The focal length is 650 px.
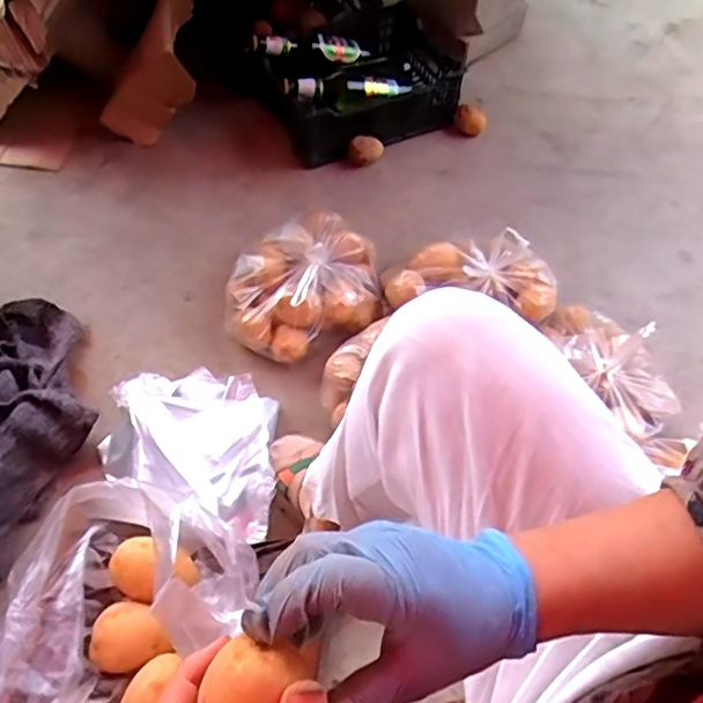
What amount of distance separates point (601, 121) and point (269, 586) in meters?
1.15

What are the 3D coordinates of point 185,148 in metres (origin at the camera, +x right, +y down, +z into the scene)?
(-0.315, -0.385, 1.232)

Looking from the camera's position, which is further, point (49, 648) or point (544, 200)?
point (544, 200)

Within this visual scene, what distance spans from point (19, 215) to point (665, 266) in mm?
1068

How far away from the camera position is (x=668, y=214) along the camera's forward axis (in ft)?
3.62

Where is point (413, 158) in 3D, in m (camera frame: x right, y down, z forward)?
(0.109, -0.341, 1.149)

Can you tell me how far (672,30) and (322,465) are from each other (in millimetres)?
1019

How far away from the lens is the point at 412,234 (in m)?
1.09

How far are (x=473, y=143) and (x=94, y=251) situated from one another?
676mm

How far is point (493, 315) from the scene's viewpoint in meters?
0.47

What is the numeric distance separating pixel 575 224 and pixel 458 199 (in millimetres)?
200

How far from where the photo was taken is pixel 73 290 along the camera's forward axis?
3.358 ft

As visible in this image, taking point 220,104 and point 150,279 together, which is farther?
point 220,104

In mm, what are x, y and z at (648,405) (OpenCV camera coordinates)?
(403, 73, 881)

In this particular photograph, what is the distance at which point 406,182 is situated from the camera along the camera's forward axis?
1.12 meters

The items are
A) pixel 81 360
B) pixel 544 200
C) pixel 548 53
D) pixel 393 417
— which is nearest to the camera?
pixel 393 417

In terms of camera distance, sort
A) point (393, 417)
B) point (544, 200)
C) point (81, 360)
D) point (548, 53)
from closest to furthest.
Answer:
point (393, 417) → point (81, 360) → point (544, 200) → point (548, 53)

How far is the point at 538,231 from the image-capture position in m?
1.08

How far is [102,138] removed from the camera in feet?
3.99

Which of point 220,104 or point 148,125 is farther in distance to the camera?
point 220,104

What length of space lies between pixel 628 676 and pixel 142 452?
0.60 metres

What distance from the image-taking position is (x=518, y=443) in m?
0.44

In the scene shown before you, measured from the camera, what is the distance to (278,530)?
0.88 meters
